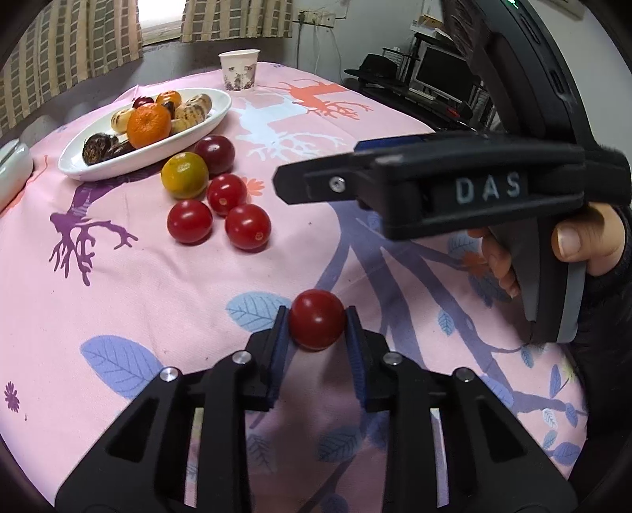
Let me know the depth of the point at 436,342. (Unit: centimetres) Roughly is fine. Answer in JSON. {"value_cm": 13}
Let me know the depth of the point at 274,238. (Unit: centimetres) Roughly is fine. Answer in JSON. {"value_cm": 17}
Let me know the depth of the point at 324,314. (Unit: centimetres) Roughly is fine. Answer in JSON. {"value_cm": 11}
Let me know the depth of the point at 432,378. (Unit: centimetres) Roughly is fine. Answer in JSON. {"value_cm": 7}
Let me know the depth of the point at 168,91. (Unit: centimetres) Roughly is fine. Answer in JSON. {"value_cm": 27}
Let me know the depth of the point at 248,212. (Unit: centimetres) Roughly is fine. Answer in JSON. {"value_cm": 14}
